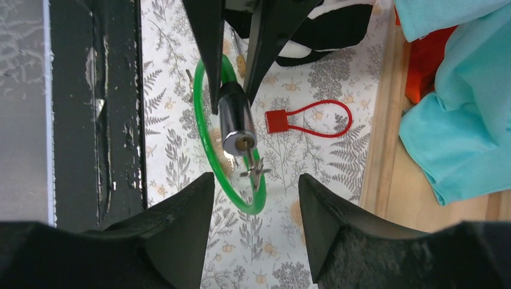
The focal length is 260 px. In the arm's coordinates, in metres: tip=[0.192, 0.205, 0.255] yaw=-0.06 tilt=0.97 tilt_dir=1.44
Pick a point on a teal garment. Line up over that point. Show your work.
Teal garment: pixel (455, 130)
Going straight down, the gripper lands at: (242, 174)
Offset right in the picture ≈ 0.330 m
Offset up in the picture ≈ 0.064 m
Picture right, in the arm's axes = (cos(yaw), sin(yaw)) = (cos(-0.06), sin(-0.06)) = (0.998, -0.060)
Picture up, in the arm's axes = (-sin(yaw), cos(yaw)) = (0.060, 0.998)
Move = offset right × picture right + offset up × picture up = 0.330 × (0.998, -0.060) + 0.064 × (0.060, 0.998) = (0.333, 0.044) m
New position = tip + move = (0.192, 0.205) + (0.333, 0.044) = (0.525, 0.249) m
Distance to move = √(0.333² + 0.044²) = 0.336 m
Lined up before moving (within 0.02 m)? 0.336 ≥ 0.02, so no
